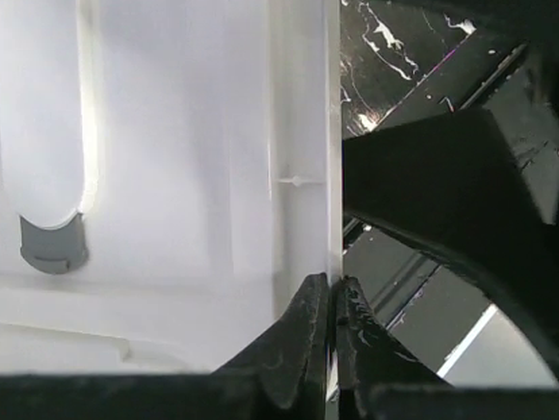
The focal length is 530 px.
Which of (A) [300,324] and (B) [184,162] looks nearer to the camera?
(A) [300,324]

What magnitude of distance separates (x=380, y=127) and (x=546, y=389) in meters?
0.311

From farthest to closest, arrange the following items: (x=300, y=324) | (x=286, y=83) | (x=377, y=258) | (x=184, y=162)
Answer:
(x=377, y=258) > (x=184, y=162) > (x=286, y=83) > (x=300, y=324)

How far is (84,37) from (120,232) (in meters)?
0.063

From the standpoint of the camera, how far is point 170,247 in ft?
0.557

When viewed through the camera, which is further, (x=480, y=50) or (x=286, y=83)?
(x=480, y=50)

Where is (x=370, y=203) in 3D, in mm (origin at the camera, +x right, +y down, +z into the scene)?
(31, -2, 173)

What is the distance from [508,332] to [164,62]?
0.338 meters

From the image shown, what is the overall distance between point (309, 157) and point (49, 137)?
0.306 feet

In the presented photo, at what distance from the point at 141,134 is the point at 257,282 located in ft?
0.196

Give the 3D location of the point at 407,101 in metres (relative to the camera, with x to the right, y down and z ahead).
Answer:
(0.084, -0.071, 0.340)

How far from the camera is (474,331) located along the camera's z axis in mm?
373

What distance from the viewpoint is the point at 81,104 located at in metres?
0.177

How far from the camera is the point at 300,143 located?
0.142 meters

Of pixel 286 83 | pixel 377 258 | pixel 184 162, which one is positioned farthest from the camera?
pixel 377 258

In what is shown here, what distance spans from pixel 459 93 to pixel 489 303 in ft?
0.508

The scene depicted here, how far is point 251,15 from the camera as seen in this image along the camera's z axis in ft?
0.482

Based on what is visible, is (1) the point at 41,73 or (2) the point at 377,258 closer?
(1) the point at 41,73

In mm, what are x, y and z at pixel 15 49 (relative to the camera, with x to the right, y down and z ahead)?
(-86, -53, 183)

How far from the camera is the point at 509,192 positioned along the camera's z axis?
0.526 ft

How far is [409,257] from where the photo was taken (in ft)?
1.136

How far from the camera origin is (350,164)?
0.185 m

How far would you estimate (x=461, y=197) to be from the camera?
0.164 meters
